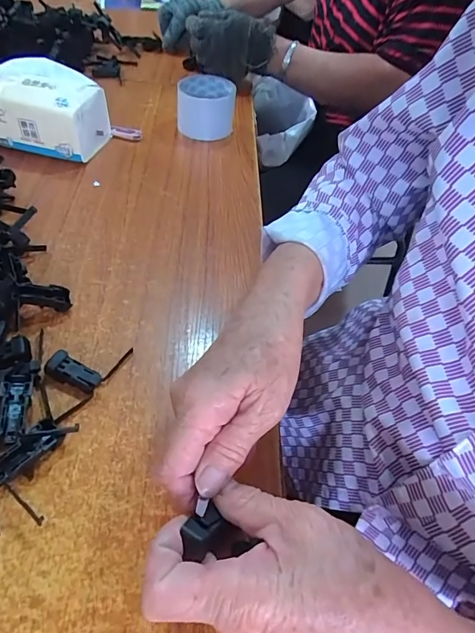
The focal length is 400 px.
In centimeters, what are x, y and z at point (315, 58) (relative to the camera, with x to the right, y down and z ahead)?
(12.6, -42.3, 63.9)

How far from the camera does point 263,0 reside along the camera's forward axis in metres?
0.817

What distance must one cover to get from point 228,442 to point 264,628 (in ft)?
0.260

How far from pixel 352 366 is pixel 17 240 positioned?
13.65 inches

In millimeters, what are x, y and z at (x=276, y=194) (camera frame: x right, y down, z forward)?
(73, -231, 744)

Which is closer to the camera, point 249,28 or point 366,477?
point 366,477

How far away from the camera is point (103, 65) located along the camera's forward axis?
684mm

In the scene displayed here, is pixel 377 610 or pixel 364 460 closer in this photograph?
pixel 377 610

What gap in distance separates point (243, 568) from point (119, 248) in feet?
1.076

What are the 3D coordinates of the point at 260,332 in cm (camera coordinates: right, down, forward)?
(1.3, 0.9, 23.4)

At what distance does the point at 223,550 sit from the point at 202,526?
25 mm

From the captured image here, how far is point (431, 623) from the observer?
0.580 feet

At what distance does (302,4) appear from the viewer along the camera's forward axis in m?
1.042

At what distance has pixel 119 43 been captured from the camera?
0.745m

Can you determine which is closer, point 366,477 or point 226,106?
point 366,477

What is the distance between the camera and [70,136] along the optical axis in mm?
470

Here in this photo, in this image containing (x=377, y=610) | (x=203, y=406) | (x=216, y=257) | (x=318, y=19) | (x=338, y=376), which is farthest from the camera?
(x=318, y=19)

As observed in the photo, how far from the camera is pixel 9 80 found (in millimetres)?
461

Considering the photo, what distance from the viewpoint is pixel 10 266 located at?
0.347m

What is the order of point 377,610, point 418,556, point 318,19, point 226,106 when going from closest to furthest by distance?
point 377,610 → point 418,556 → point 226,106 → point 318,19

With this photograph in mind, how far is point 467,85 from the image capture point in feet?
0.792

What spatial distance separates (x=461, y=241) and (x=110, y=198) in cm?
38.0

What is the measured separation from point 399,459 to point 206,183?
0.378 meters
